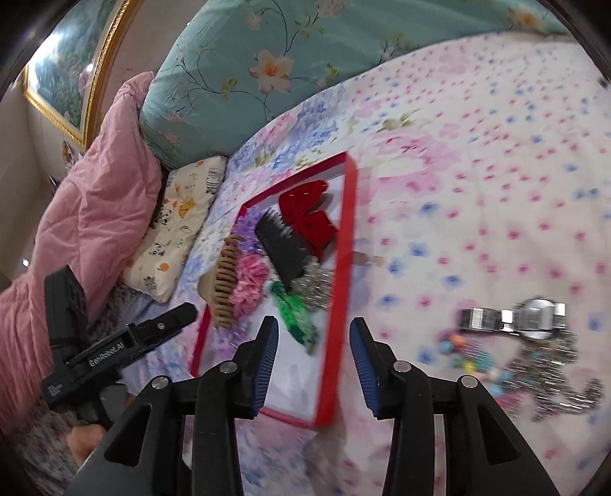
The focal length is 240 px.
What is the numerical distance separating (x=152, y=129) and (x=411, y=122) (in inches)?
28.59

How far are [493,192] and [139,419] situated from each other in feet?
0.870

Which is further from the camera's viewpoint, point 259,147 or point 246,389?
point 259,147

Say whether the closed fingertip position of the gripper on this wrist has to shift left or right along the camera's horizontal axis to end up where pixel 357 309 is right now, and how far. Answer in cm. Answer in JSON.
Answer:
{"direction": "right", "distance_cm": 3.9}

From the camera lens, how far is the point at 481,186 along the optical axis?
0.541 ft

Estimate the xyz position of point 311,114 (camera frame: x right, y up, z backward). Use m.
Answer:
(0.001, 0.292, -0.401)

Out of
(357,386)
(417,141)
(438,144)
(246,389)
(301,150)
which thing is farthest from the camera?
(301,150)

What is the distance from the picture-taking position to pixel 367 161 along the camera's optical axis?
0.903 ft

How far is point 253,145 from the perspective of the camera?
1.693 feet

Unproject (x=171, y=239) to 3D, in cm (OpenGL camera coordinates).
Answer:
(-37.9, 6.1, -55.7)

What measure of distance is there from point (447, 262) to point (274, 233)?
18.5cm

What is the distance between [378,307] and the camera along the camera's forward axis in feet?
0.603

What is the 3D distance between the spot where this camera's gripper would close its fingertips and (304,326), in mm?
68

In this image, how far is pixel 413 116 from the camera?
0.877ft

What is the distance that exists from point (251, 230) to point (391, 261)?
21.1 cm

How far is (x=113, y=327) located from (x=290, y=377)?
672 mm

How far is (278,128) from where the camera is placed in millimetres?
448

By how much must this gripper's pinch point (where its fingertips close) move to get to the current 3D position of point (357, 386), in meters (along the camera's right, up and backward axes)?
(0.035, -0.060, -0.031)

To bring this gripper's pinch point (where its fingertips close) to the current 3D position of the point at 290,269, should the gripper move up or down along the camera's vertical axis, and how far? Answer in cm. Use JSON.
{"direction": "up", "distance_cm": 2.9}

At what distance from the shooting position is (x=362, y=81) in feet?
1.078

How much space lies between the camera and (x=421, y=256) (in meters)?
0.181

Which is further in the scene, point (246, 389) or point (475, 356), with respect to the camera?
point (475, 356)

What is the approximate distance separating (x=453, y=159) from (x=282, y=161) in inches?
12.50

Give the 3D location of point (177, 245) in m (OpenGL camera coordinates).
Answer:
(-0.344, 0.042, -0.538)

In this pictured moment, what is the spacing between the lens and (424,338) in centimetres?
15.1

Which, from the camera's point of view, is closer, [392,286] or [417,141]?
[392,286]

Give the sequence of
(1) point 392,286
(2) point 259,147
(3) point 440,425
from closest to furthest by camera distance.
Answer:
(3) point 440,425 < (1) point 392,286 < (2) point 259,147
